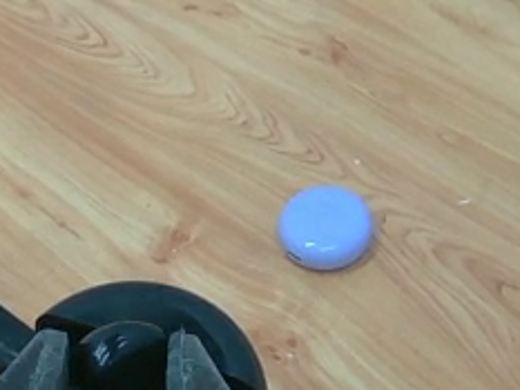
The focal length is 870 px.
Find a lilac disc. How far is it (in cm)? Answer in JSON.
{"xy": [324, 226], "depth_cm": 45.4}
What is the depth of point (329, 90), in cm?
54.4
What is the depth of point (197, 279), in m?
0.47
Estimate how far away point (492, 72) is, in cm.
53.2
